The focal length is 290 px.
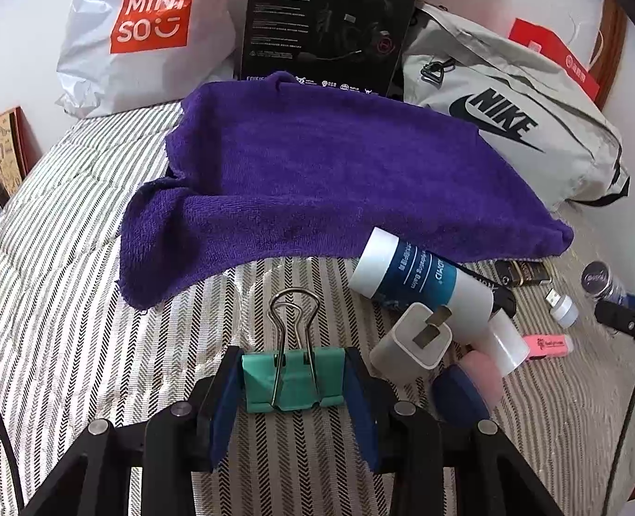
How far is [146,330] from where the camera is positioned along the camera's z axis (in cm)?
11.7

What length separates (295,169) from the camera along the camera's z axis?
210mm

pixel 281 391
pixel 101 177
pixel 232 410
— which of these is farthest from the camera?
pixel 101 177

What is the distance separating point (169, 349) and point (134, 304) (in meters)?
0.027

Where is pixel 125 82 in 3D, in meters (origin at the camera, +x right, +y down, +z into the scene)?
(-0.207, -0.206, 0.222)

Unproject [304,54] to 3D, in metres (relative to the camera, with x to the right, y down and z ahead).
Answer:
(-0.011, -0.269, 0.308)

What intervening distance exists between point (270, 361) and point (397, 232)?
3.87 inches

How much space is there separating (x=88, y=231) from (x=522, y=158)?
471mm

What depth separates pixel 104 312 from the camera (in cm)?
11.6

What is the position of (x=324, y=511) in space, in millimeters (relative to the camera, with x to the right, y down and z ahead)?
(6, 100, 81)

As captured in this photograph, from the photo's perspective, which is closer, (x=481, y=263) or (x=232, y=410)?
(x=232, y=410)

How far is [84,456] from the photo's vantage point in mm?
40

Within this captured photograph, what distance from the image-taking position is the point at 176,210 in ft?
0.386

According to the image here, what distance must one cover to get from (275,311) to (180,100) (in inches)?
12.09

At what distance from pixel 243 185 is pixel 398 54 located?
314 millimetres

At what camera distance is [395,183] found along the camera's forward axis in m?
0.226

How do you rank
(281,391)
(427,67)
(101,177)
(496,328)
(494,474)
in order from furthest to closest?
1. (427,67)
2. (101,177)
3. (496,328)
4. (281,391)
5. (494,474)

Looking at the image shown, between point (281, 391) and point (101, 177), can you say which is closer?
point (281, 391)

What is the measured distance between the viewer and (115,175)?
0.186 m

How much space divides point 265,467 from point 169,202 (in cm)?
12.2

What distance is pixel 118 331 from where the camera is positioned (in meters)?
0.112

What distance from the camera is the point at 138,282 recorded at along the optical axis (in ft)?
0.348

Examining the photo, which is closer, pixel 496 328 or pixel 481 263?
pixel 496 328
